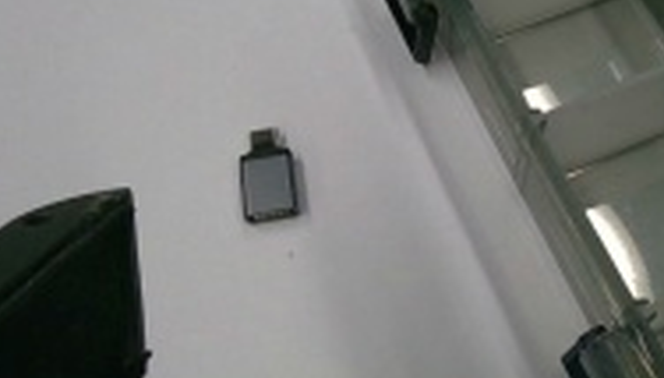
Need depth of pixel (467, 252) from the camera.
20.3 cm
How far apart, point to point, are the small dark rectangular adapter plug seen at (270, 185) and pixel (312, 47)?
4.9 cm
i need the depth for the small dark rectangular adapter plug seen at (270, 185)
21.2 cm
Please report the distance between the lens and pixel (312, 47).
23.5 cm
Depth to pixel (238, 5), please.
24.5 cm
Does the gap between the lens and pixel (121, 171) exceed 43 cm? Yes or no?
No
